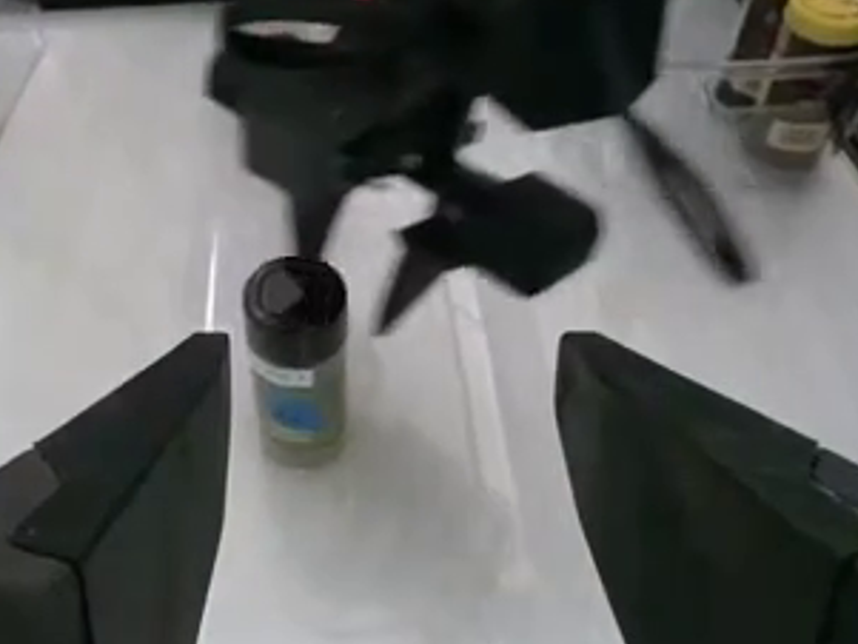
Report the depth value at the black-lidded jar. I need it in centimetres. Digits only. 38.0
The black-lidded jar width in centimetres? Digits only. 3.8
